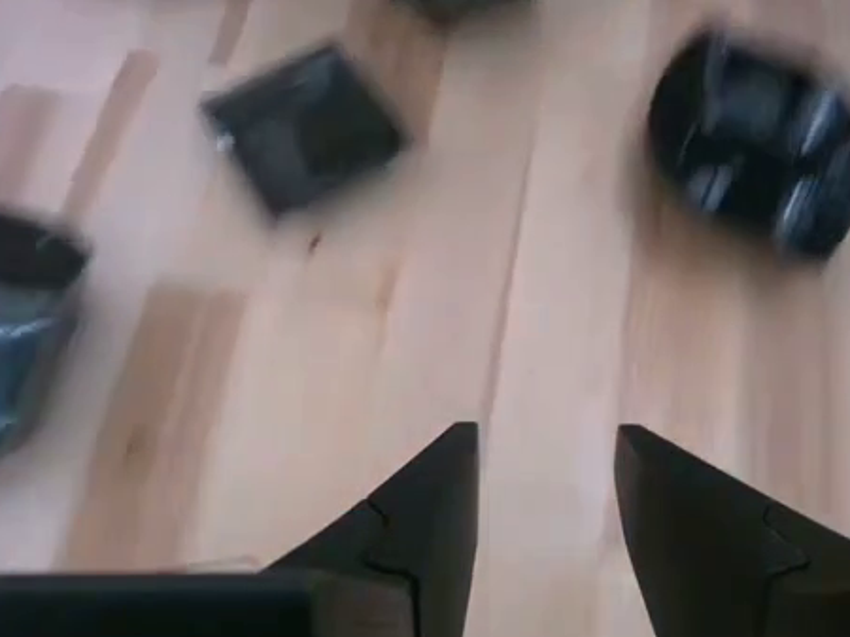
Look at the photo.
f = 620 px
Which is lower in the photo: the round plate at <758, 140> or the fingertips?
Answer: the fingertips
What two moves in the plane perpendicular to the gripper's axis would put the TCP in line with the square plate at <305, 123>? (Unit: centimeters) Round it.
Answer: left: 8 / up: 5
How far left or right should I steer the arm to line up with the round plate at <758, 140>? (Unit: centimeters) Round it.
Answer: right: 9
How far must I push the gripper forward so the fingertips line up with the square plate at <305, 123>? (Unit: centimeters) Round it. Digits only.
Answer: 16
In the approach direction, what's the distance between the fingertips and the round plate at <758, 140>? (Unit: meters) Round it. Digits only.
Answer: 0.16
